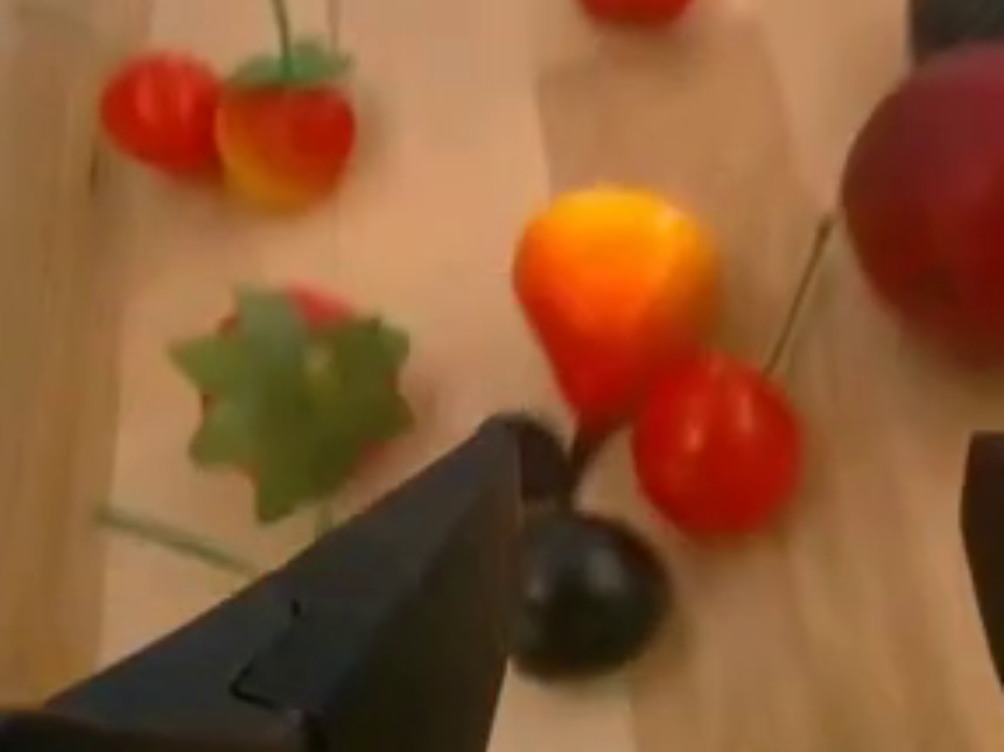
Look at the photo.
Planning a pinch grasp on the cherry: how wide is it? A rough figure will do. 25 mm
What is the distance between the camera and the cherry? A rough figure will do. 163 mm
